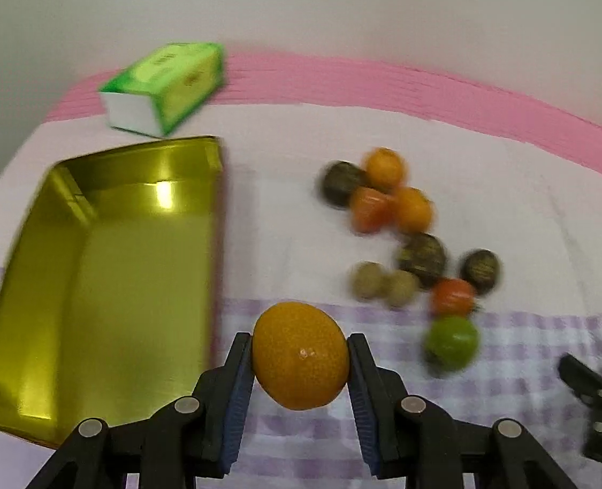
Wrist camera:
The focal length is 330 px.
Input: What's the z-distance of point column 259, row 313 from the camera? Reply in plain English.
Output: Estimated at 21.9 cm.
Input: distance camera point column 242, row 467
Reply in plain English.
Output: I'd say 16.0 cm.
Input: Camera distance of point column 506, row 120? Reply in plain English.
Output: Roughly 37.7 cm.
